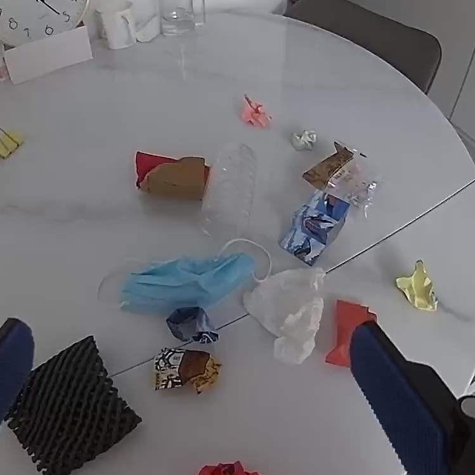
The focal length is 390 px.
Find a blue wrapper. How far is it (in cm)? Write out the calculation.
Pixel: (316, 224)
Edges: (295, 212), (334, 237)
Size in the image = sqrt((334 - 295)^2 + (237 - 212)^2) = 46 px
Real size: about 5.3 cm
Depth = focal length * real size / size in the image = 390 * 5.3 / 46 = 44.9 cm
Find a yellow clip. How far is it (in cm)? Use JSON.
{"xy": [9, 141], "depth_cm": 60.0}
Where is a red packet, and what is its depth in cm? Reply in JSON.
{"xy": [351, 312], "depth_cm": 38.0}
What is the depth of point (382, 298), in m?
0.403
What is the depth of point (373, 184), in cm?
50.5
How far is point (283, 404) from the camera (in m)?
0.338
